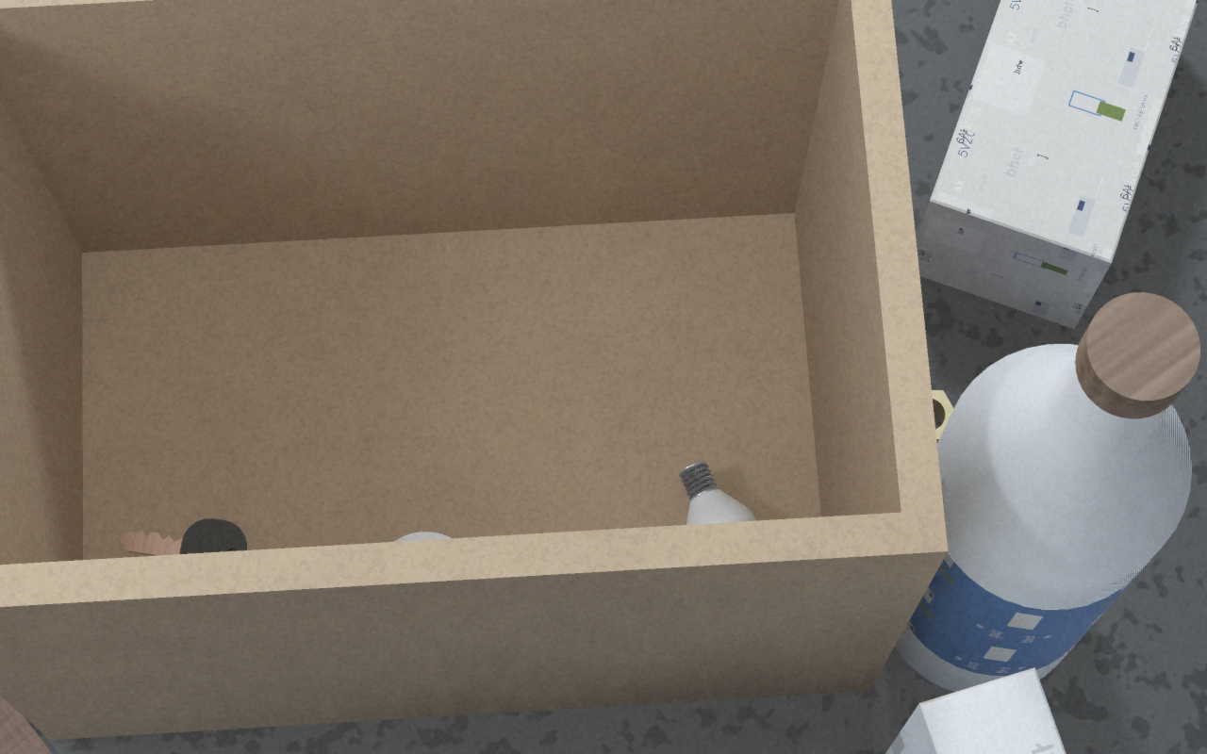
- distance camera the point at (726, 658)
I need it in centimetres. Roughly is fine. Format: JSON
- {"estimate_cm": 89}
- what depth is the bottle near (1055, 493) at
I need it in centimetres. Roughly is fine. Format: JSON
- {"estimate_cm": 76}
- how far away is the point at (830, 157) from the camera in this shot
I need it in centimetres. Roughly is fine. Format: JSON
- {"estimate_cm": 89}
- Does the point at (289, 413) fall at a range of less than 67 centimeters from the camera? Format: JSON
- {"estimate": false}
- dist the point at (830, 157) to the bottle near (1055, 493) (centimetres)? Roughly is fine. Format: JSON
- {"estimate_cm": 18}
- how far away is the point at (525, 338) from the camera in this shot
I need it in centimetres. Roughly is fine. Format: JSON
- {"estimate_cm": 101}
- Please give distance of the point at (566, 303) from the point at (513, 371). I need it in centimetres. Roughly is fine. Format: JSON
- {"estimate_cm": 3}
